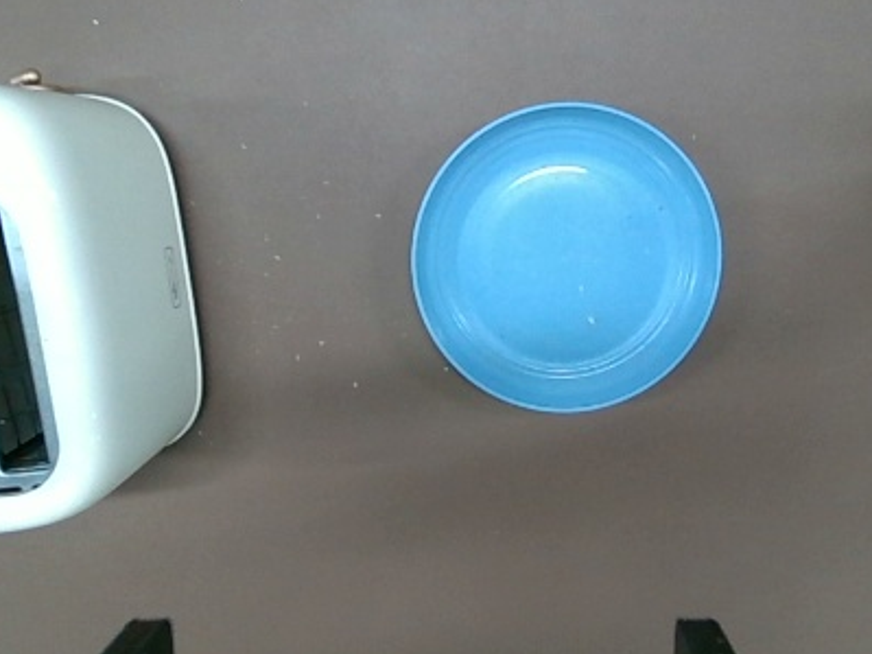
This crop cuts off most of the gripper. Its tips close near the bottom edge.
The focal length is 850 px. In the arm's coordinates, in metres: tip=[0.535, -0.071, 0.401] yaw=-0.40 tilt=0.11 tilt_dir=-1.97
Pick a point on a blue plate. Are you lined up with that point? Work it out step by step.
Blue plate: pixel (564, 254)
Spot straight below the gripper: (465, 290)
Gap right in the picture: about 0.066 m
Gap up in the picture: about 0.021 m
Picture right, in the arm's axes = (cos(yaw), sin(yaw)) = (cos(-0.40), sin(-0.40)) = (0.921, -0.389)
Picture up, in the arm's axes = (-sin(yaw), cos(yaw)) = (0.389, 0.921)
Move = gap right * picture right + gap up * picture up = 0.066 * (0.921, -0.389) + 0.021 * (0.389, 0.921) = (0.069, -0.006) m
Goal = tip + move = (0.535, -0.071) + (0.069, -0.006) = (0.604, -0.077) m
Distance to move = sqrt(0.069^2 + (-0.006)^2) = 0.069 m
Lined up (within 0.02 m)? 0.069 >= 0.02, so no
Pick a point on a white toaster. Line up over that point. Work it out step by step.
White toaster: pixel (103, 287)
Spot straight below the gripper: (465, 290)
Gap right in the picture: about -0.180 m
Gap up in the picture: about 0.027 m
Picture right, in the arm's axes = (cos(yaw), sin(yaw)) = (cos(-0.40), sin(-0.40)) = (0.921, -0.389)
Picture up, in the arm's axes = (-sin(yaw), cos(yaw)) = (0.389, 0.921)
Move = gap right * picture right + gap up * picture up = -0.180 * (0.921, -0.389) + 0.027 * (0.389, 0.921) = (-0.155, 0.095) m
Goal = tip + move = (0.535, -0.071) + (-0.155, 0.095) = (0.380, 0.024) m
Distance to move = sqrt((-0.155)^2 + 0.095^2) = 0.182 m
Lined up before the move (within 0.02 m)? 0.182 >= 0.02, so no
